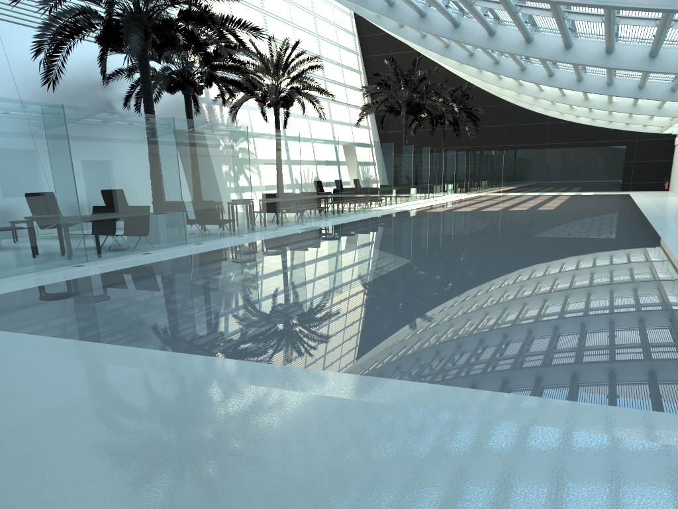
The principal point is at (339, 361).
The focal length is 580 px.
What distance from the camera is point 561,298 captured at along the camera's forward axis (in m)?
6.84

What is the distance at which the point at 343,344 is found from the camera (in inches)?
205

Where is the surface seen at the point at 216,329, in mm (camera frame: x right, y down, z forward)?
(-1231, -325, 5819)

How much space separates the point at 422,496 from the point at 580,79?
20535 mm

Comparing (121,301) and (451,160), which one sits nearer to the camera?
(121,301)

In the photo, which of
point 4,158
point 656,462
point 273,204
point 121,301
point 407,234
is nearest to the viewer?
point 656,462

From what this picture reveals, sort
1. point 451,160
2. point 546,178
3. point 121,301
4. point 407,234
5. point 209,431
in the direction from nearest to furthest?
point 209,431, point 121,301, point 407,234, point 451,160, point 546,178

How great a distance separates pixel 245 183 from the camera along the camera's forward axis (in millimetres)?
14803

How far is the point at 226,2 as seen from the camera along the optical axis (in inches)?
1015

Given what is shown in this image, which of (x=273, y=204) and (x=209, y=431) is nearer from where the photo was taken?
(x=209, y=431)

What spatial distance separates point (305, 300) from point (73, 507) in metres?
4.74

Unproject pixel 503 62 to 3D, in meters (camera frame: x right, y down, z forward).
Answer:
(5.72, -10.40, 20.08)

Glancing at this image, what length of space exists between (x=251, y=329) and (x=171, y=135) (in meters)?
8.19

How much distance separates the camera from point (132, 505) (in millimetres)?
2631

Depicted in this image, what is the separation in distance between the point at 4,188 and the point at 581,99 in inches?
933

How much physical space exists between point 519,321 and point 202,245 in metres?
8.80

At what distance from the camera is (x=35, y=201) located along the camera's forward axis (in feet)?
30.9

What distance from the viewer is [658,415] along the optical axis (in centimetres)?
355

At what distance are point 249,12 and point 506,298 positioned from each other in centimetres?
2667

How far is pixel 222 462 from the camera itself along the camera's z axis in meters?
3.00

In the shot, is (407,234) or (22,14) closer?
(407,234)

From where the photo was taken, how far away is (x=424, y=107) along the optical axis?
29.3 metres

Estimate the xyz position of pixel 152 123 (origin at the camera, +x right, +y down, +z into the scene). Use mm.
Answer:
(-3751, -4794, 11619)
